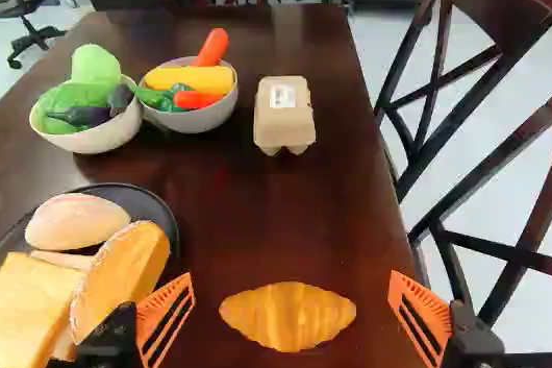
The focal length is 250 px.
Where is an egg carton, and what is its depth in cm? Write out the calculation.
Location: (283, 115)
Endpoints: (253, 116), (312, 116)
Apparent size = 312 - 253 = 59 px
Actual size ~ 9.1 cm
Distance from the camera = focal length * actual size / apparent size = 250 * 9.1 / 59 = 38.6 cm
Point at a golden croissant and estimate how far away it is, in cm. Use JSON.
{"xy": [287, 315], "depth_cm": 24.5}
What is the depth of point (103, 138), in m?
0.386
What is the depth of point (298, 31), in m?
0.666
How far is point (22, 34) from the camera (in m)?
2.305
